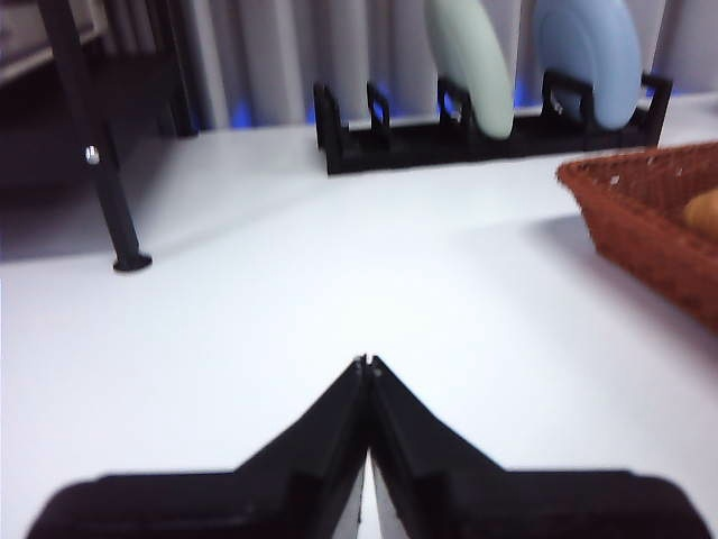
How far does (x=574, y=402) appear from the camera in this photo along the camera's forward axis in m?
0.273

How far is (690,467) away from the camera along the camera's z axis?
0.777 feet

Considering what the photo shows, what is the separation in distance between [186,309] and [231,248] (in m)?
0.086

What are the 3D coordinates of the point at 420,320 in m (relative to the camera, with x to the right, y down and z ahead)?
(0.035, 0.033, 0.336)

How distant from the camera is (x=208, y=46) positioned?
0.667 meters

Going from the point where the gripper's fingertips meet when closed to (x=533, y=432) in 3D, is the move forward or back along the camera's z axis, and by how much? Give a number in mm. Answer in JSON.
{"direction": "forward", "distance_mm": 123}

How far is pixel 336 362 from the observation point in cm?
30.3

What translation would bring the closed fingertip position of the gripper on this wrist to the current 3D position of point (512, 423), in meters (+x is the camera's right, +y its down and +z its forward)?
(0.074, 0.052, 0.128)

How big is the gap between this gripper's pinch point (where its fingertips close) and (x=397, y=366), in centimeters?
17.0

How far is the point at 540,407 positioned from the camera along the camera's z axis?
27.0cm

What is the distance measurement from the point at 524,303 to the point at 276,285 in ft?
0.581

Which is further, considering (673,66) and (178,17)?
(673,66)

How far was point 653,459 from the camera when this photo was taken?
241mm

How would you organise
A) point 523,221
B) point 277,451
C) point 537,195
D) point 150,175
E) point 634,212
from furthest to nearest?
point 150,175, point 537,195, point 523,221, point 634,212, point 277,451

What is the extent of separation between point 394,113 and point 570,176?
0.471 metres

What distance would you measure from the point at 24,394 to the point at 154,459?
0.099 meters

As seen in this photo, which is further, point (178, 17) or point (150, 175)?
point (178, 17)

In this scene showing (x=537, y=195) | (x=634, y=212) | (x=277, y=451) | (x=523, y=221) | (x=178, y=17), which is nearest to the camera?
(x=277, y=451)

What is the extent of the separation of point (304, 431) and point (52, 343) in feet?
0.983

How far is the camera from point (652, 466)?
0.779 ft

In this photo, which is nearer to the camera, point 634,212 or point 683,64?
point 634,212

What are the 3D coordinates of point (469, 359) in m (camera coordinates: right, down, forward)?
(0.061, 0.053, 0.302)

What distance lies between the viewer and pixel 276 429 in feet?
0.857

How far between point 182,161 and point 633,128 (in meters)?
0.539

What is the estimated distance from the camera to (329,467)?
79mm

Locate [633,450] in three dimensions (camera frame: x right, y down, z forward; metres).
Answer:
(0.127, 0.087, 0.246)

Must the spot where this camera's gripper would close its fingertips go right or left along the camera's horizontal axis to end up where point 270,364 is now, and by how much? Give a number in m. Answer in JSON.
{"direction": "left", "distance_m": 0.057}
